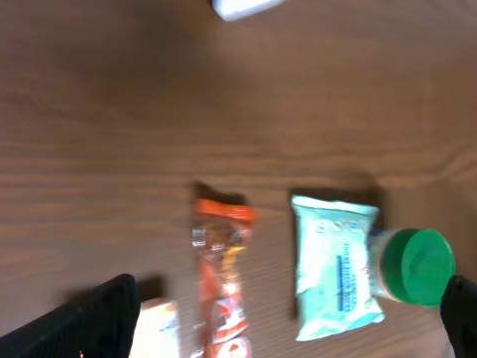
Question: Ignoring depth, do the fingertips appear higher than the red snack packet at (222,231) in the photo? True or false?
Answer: False.

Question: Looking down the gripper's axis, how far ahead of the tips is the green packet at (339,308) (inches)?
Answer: Roughly 5.6 inches.

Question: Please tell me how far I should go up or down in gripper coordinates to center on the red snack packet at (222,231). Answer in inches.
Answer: 3.1 inches down.

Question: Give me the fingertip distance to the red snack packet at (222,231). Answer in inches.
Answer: Roughly 6.7 inches.

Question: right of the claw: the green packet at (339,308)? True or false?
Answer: True.

